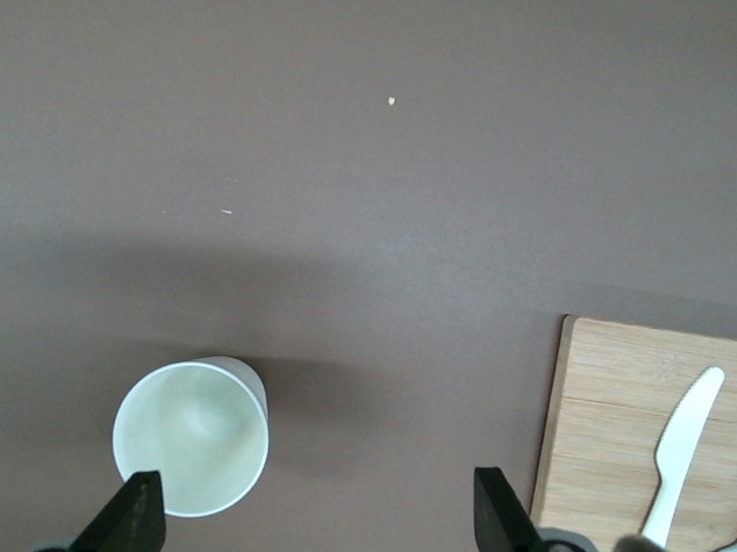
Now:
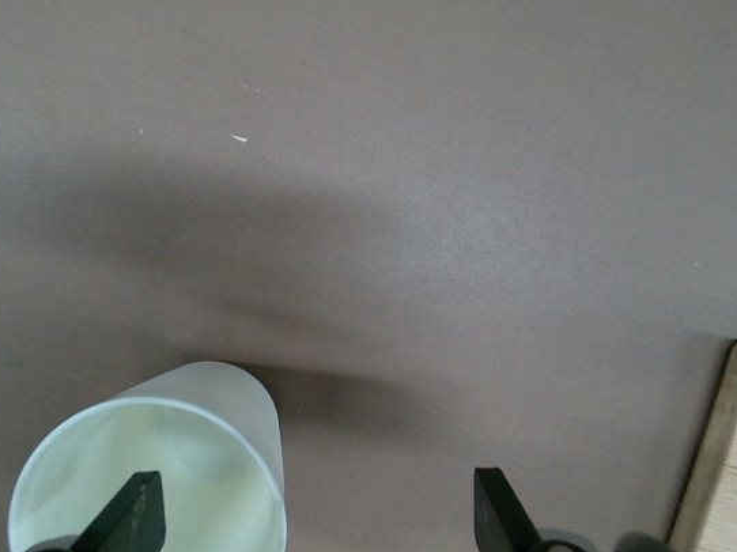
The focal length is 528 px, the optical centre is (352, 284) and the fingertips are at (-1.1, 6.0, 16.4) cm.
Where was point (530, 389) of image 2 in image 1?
[434, 360]
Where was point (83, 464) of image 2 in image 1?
[149, 419]
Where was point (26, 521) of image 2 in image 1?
[122, 456]
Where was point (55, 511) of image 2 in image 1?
[135, 451]
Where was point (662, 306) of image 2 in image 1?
[515, 296]
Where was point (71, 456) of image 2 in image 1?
[141, 413]
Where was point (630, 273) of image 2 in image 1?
[490, 276]
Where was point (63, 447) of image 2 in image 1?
[135, 408]
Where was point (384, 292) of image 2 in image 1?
[335, 308]
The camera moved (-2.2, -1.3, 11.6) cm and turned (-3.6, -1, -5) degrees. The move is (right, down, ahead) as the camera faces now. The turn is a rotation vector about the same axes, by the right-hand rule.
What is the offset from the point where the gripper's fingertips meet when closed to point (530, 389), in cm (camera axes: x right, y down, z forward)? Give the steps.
In image 1: (434, 360)
Lens distortion: small
With the camera's turn undone = (434, 360) rotated by (3.6, 1, 5) degrees = (437, 334)
Disparity in x = 437 - 530 = -93 px
Pixels from centre = 437 - 352 = 85 px
Depth = (focal length * move right - pixels from centre * move ahead) / disparity = (528 * (-2.2) - 85 * 11.6) / (-93) = (-1161.6 - 986) / (-93) = -2147.6 / (-93) = 23.1 cm
Right of the camera = (x - centre x) * depth / focal length = (530 - 352) * 23.1 / 528 = 7.8 cm
Down from the camera = (y - centre y) * depth / focal length = (389 - 284) * 23.1 / 528 = 4.6 cm
From the fingertips = (right, down, depth) - fingertips = (7.8, 4.6, 23.1) - (-1.1, 6.0, 16.4) = (8.9, -1.4, 6.7) cm
Between the fingers? no
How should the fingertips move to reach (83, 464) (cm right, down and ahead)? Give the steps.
In image 1: (149, 419)
Lens distortion: small
With the camera's turn undone = (149, 419) rotated by (3.6, 1, 5) degrees = (153, 366)
Disparity in y = 366 - 464 = -98 px
Pixels from centre = 366 - 284 = 82 px
Depth = (focal length * move down - pixels from centre * move ahead) / disparity = (528 * (-1.3) - 82 * 11.6) / (-98) = (-686.4 - 951.2) / (-98) = -1637.6 / (-98) = 16.7 cm
Right of the camera = (x - centre x) * depth / focal length = (83 - 352) * 16.7 / 528 = -8.5 cm
Down from the camera = (y - centre y) * depth / focal length = (464 - 284) * 16.7 / 528 = 5.7 cm
From the fingertips = (right, down, depth) - fingertips = (-8.5, 5.7, 16.7) - (-1.1, 6.0, 16.4) = (-7.4, -0.3, 0.3) cm
Between the fingers? no
